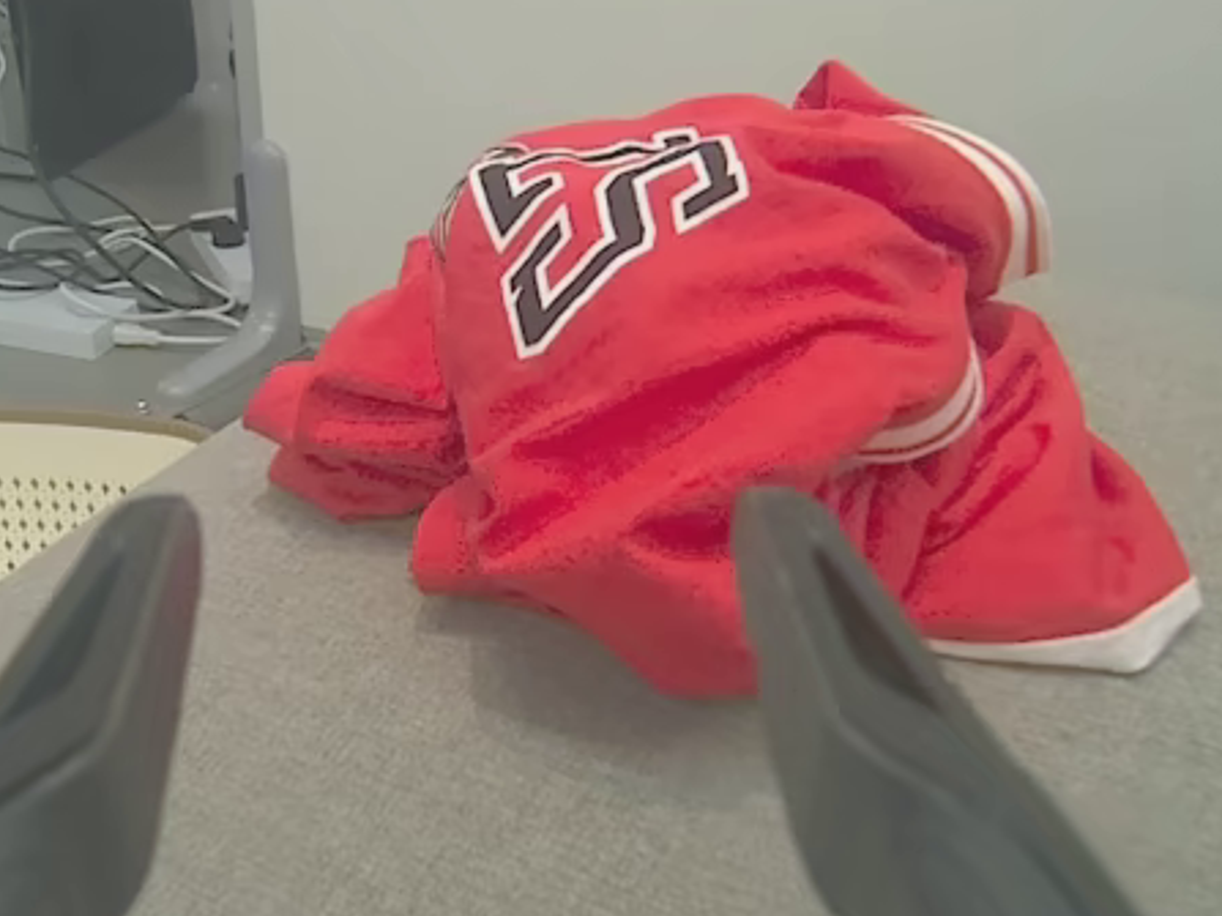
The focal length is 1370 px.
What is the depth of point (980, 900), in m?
0.069
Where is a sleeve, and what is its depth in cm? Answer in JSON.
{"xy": [348, 408], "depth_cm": 35.3}
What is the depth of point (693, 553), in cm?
26.0
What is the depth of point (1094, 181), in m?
0.777
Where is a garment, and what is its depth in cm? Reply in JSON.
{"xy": [690, 318], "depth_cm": 28.0}
